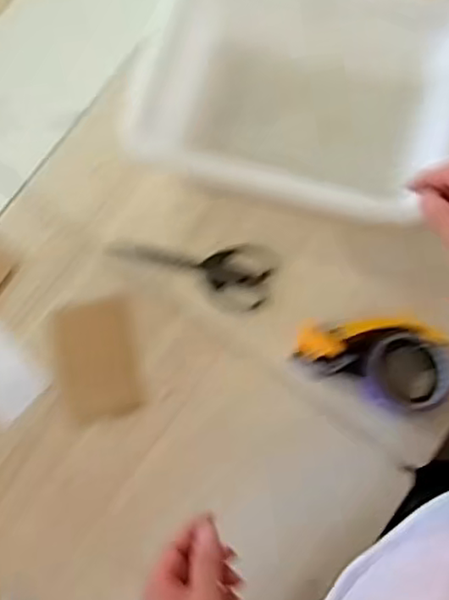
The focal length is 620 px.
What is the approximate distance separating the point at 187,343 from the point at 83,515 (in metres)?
0.23

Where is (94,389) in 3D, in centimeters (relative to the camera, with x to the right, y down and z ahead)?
(-15.8, 10.8, 74.1)

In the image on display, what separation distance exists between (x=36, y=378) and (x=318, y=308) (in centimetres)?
35.4

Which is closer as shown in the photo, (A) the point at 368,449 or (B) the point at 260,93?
(A) the point at 368,449

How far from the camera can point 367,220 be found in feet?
2.44

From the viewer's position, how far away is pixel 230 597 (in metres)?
0.54

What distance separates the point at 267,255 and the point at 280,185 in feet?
0.30

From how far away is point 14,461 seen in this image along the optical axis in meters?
0.72

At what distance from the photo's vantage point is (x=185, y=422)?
0.73m

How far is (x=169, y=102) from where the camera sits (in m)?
0.74

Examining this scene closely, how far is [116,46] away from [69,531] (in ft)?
2.03

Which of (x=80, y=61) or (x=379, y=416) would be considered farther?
(x=80, y=61)

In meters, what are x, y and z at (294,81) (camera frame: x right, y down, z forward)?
(0.087, -0.271, 0.785)

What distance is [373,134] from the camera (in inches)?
31.00

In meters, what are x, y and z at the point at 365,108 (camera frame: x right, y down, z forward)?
(0.175, -0.237, 0.784)

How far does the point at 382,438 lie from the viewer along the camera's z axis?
2.294 feet

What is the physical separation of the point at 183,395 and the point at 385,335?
0.24m

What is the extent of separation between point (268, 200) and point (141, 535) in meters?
0.43

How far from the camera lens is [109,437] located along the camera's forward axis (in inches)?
28.66

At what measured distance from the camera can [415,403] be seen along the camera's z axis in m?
0.69
